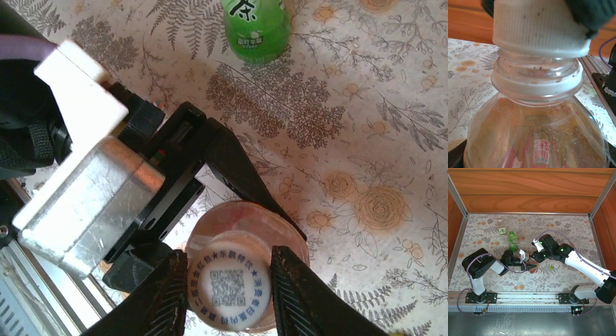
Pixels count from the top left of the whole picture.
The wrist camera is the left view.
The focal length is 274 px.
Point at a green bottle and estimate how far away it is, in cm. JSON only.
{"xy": [255, 30], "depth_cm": 24.7}
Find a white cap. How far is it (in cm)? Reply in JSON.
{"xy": [231, 290], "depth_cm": 9.0}
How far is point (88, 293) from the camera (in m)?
0.310
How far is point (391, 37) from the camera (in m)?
0.272
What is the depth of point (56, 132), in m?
0.159
